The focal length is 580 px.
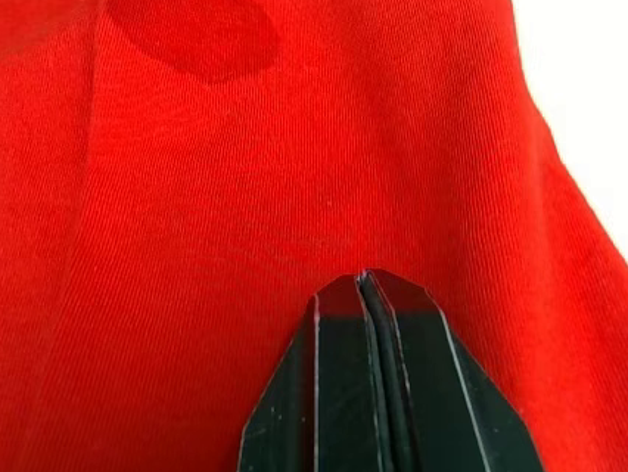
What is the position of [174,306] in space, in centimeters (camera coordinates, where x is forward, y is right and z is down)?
(9.2, -2.2, 1.1)

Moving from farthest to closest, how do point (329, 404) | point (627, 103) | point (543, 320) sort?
1. point (627, 103)
2. point (543, 320)
3. point (329, 404)

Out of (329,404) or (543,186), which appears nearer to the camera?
(329,404)

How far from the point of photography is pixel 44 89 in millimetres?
112

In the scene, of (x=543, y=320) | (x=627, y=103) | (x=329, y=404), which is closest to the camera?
(x=329, y=404)

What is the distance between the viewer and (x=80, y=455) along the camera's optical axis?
0.081 m

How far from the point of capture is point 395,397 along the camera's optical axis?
64 mm

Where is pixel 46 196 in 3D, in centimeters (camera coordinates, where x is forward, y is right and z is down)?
(10.2, -4.7, -0.7)

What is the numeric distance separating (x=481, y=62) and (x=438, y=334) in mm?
55

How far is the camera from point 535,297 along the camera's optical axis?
0.086 metres

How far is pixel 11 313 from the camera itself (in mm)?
93

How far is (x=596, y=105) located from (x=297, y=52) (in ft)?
0.210

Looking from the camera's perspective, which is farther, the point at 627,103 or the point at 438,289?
the point at 627,103

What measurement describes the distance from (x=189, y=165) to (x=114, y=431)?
46mm

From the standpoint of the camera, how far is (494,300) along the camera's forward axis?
3.34 inches

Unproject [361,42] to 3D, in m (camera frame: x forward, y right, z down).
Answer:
(0.113, 0.009, -0.038)

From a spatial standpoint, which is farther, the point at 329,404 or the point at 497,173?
the point at 497,173

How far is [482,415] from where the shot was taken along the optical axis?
6.3cm

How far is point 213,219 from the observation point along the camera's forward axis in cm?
10.0

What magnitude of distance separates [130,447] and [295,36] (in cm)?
8.2

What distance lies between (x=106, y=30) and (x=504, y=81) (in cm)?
7.7

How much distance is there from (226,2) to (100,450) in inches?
3.52

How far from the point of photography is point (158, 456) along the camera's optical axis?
0.082 metres
